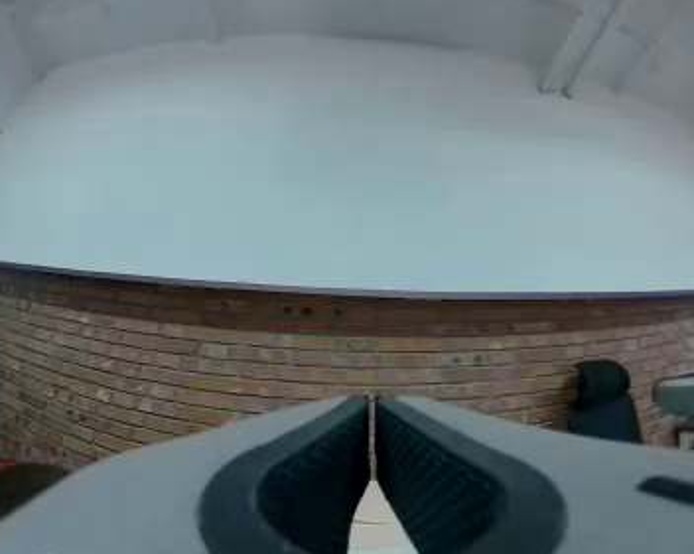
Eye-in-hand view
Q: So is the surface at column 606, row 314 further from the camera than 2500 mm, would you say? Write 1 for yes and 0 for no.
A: 0
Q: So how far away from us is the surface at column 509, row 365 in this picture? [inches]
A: 40.4 in
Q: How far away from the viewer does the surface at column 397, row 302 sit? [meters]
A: 1.118 m
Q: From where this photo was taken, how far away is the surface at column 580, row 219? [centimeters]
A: 110.2 cm
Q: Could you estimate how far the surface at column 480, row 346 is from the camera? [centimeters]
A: 105.7 cm
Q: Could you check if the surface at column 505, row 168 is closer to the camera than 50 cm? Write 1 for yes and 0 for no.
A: 0
